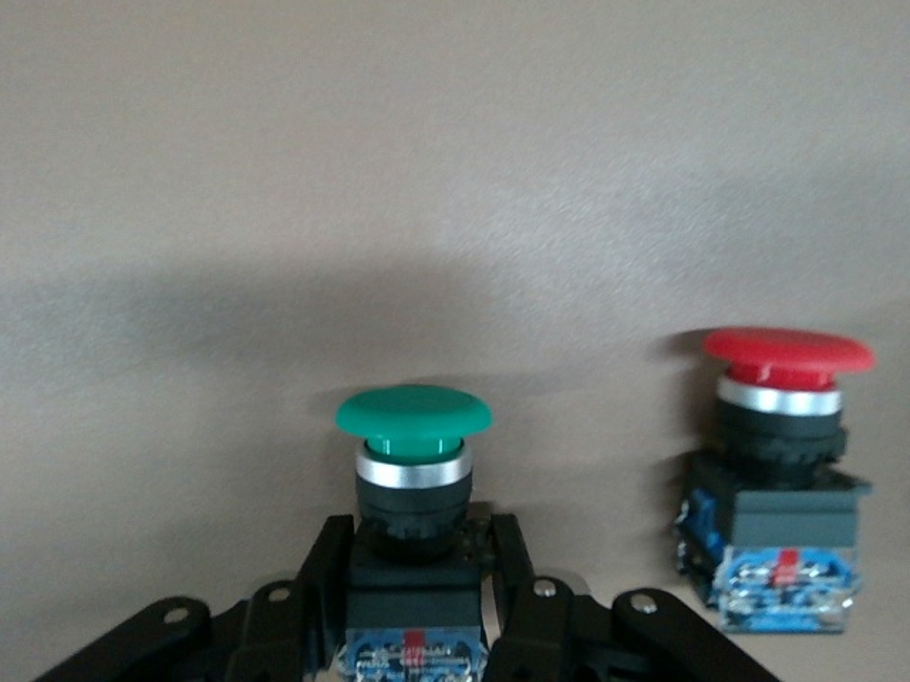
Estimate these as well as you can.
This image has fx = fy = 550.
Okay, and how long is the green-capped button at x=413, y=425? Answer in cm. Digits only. 3.6
